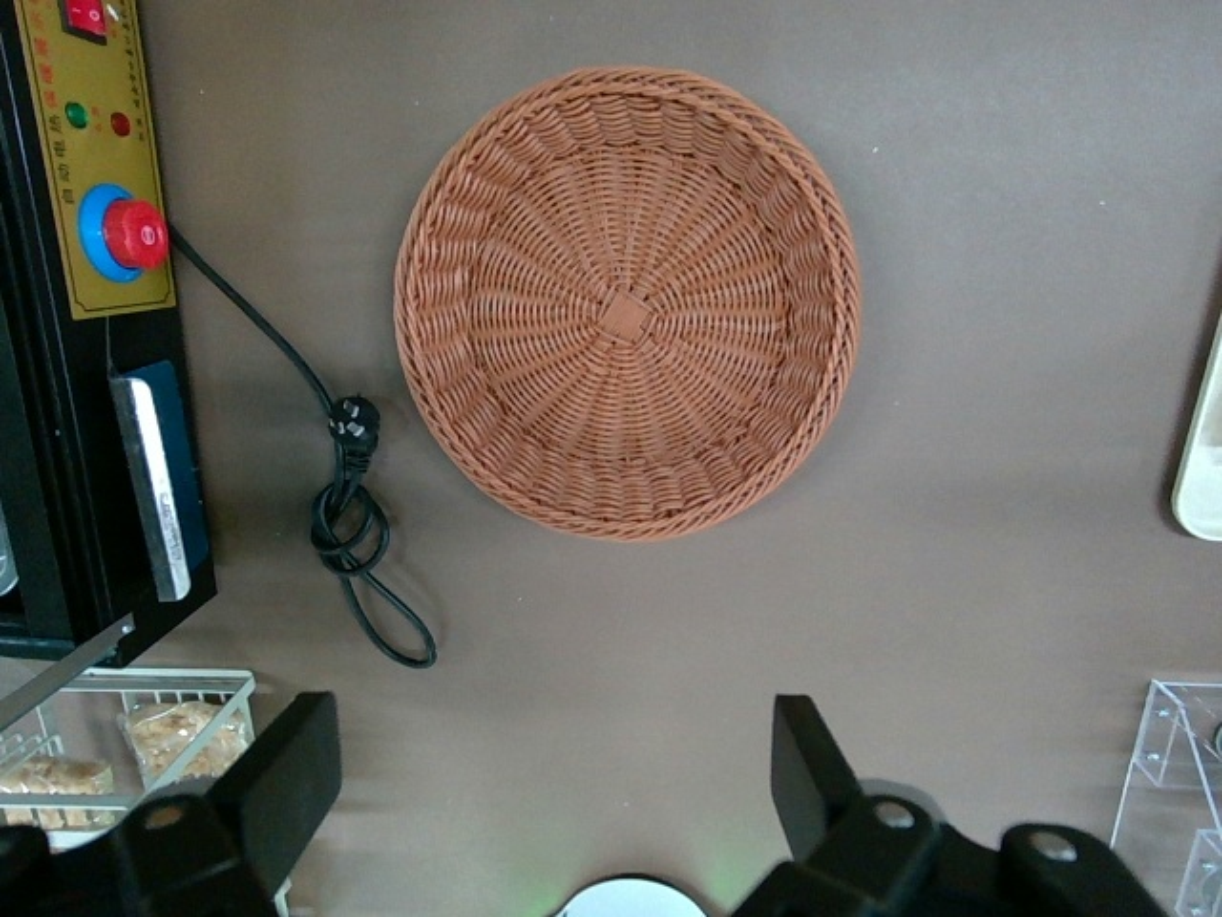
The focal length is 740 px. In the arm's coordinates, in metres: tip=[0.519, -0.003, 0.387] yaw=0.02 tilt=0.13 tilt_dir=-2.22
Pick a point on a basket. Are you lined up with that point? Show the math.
Basket: at (625, 276)
Spot straight below the gripper: (638, 402)
Error right in the image ≈ -0.007 m
Error up in the image ≈ 0.086 m
Image right, in the arm's axes = (cos(yaw), sin(yaw)) = (cos(0.02), sin(0.02)) = (1.000, 0.020)
Image up, in the arm's axes = (-sin(yaw), cos(yaw)) = (-0.020, 1.000)
Move = error right × image right + error up × image up = -0.007 × (1.000, 0.020) + 0.086 × (-0.020, 1.000) = (-0.009, 0.086) m
New position = tip + move = (0.519, -0.003) + (-0.009, 0.086) = (0.510, 0.083) m
Length of the move = √((-0.009)² + 0.086²) = 0.086 m
Lined up (within 0.02 m)? 0.086 ≥ 0.02, so no
